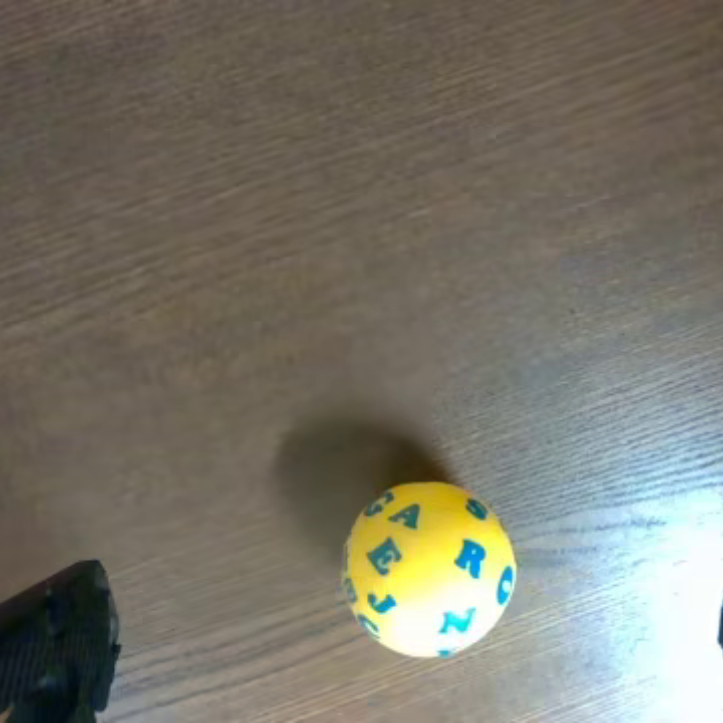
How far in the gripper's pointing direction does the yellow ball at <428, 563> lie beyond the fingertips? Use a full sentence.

For the fingertips to be even with the yellow ball at <428, 563>, the arm must advance 10.5 cm.

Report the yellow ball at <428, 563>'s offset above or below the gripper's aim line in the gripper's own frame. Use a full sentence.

In the end effector's frame, the vertical correction needed to align with the yellow ball at <428, 563> is 8.8 cm down.

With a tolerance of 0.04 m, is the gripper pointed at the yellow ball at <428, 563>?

no

